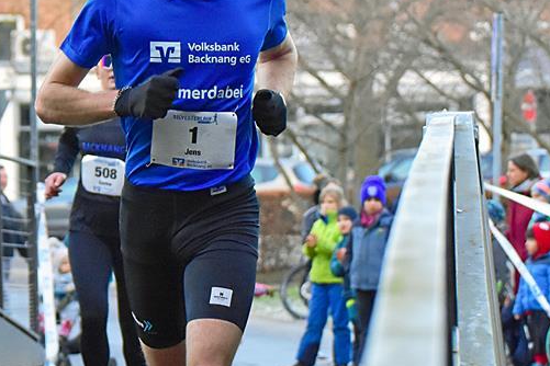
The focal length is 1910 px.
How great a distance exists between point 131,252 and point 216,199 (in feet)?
1.16

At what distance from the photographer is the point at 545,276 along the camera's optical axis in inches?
560

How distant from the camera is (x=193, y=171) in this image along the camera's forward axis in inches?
212

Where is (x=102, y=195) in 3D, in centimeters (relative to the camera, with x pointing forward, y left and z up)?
(821, 74, -5)

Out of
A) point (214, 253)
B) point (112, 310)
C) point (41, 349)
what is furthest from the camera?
point (112, 310)

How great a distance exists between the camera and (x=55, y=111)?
559 centimetres

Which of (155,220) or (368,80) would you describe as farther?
(368,80)

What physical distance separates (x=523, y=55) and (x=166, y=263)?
24976 millimetres

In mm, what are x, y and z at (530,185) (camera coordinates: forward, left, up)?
(15371, -2071, -21)

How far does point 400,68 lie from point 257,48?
81.4 feet

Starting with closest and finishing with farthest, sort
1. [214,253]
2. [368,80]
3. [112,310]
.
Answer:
[214,253] < [112,310] < [368,80]

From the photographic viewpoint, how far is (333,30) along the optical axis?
2980 cm

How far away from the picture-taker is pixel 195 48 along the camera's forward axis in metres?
5.36

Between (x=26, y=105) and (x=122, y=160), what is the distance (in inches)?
1792

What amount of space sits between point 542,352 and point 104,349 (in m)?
6.08

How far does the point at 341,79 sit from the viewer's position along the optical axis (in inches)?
1388

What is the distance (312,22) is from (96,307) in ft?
70.2

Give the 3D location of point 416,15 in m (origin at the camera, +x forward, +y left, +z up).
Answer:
(29.80, -2.21, 2.62)

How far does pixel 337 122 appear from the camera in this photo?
1355 inches

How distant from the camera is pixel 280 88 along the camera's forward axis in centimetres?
571

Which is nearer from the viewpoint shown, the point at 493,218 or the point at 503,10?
the point at 493,218

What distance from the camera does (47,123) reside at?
5841mm

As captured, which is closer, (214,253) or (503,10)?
(214,253)
